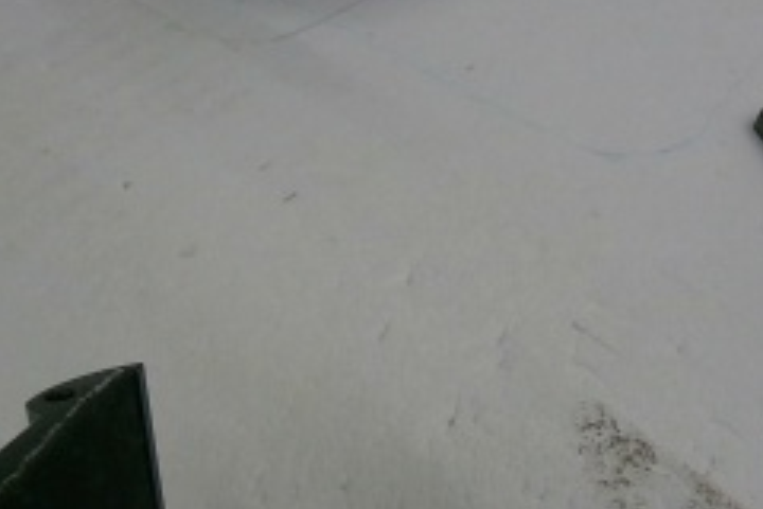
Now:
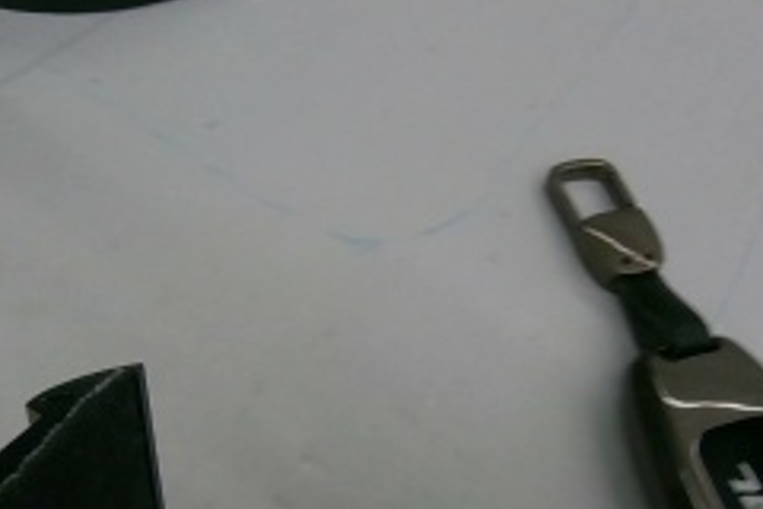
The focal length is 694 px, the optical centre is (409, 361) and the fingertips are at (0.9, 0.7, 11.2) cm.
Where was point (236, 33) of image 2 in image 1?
[479, 8]
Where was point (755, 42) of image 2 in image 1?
out of view
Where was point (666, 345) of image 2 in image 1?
out of view
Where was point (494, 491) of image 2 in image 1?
[756, 335]
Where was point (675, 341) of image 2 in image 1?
out of view
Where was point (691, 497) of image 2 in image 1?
out of view
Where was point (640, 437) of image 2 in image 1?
out of view
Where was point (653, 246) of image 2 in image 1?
out of view
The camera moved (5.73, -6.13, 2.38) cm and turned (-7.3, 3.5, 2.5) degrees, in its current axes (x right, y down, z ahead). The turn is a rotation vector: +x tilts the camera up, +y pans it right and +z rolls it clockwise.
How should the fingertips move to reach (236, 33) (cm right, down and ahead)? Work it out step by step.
In image 1: (479, 8)
Lens distortion: small
With the camera's turn undone = (479, 8) rotated by (7.3, -3.5, -2.5) degrees = (422, -112)
Shift in x = 422 - 236 = 186 px
Pixels from centre = 422 - 409 = 13 px
Depth = (focal length * move right - pixels from centre * move ahead) / shift = (694 * 5.73 - 13 * 2.38) / 186 = (3976.62 - 30.94) / 186 = 3945.68 / 186 = 21.2 cm
Right of the camera = (x - centre x) * depth / focal length = (236 - 409) * 21.2 / 694 = -5.3 cm
Down from the camera = (y - centre y) * depth / focal length = (33 - 361) * 21.2 / 694 = -10.0 cm
From the fingertips = (right, down, depth) - fingertips = (-5.3, -10.0, 21.2) - (0.9, 0.7, 11.2) = (-6.2, -10.7, 10.0) cm
If I closed now, would that point be between the fingertips? no
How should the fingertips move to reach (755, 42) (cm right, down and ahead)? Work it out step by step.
In image 1: out of view, so can't triangulate
Depth ~ 24.3 cm
Right of the camera ~ 12.2 cm
Down from the camera ~ -11.3 cm
From the fingertips = (right, down, depth) - fingertips = (12.2, -11.3, 24.3) - (0.9, 0.7, 11.2) = (11.3, -12.0, 13.1) cm
If I closed now, would that point be between the fingertips? no
